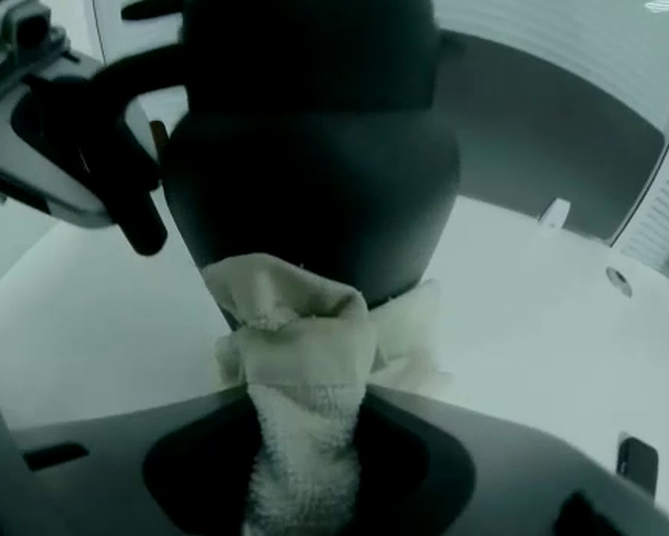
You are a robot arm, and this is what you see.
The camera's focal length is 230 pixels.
The pale cloth at (295,392) — depth?
Approx. 7.6 centimetres
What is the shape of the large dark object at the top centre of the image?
It is rounded and bulbous, narrowing towards the bottom.
pixel (155,265) vs pixel (519,185), which is further away
Pixel (519,185)
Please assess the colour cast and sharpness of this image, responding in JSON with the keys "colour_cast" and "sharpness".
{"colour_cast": "greenish", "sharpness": "somewhat soft"}
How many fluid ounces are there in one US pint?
16 fluid ounces
At what distance from the camera does pixel (287,316) appear?
Approx. 8.9 centimetres
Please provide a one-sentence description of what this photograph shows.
A wrist or gripper camera looks over a white work surface, where a large dark rounded object stands behind a pale, crumpled cloth that extends down to the gripper in the foreground.
